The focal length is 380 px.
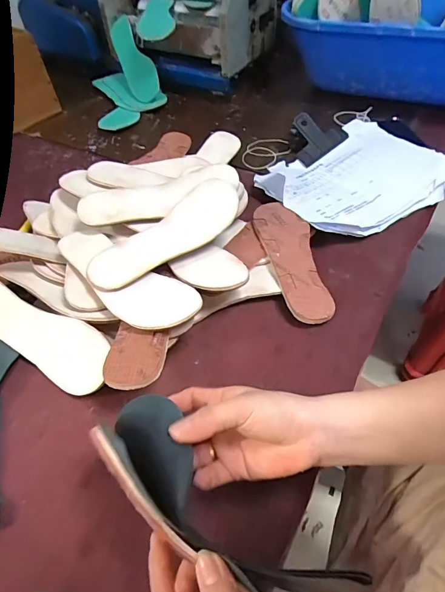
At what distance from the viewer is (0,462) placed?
0.40 m

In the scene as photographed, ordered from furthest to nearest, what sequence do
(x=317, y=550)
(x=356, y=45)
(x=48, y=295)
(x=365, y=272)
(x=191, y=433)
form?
(x=317, y=550) > (x=356, y=45) > (x=365, y=272) > (x=48, y=295) > (x=191, y=433)

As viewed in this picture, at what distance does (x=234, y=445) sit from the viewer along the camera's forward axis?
0.32m

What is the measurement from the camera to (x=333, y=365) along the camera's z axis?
1.534ft

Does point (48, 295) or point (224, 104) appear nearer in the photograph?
point (48, 295)

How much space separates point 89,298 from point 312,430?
31.2 cm

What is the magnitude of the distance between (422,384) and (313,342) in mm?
173

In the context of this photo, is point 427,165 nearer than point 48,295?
No

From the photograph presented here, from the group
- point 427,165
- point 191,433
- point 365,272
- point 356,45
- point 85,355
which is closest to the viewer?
point 191,433

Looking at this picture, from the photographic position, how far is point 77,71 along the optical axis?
3.298 feet

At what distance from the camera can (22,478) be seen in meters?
0.39

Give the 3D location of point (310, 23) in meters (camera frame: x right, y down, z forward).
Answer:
(0.175, -0.540, 0.760)

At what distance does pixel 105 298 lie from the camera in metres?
0.45

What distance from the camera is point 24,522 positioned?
368 mm

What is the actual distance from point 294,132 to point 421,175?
10.48 inches

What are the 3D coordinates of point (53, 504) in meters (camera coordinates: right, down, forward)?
(-0.167, 0.205, 0.377)

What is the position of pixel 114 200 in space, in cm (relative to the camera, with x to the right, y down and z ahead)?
(-15.1, -13.3, 53.6)

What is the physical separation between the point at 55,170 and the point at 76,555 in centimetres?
67.5

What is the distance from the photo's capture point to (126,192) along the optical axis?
0.55 metres

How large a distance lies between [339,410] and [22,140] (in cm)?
86.6

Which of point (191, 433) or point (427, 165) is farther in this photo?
point (427, 165)

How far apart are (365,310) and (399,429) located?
23.3 cm

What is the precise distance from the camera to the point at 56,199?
0.57 meters
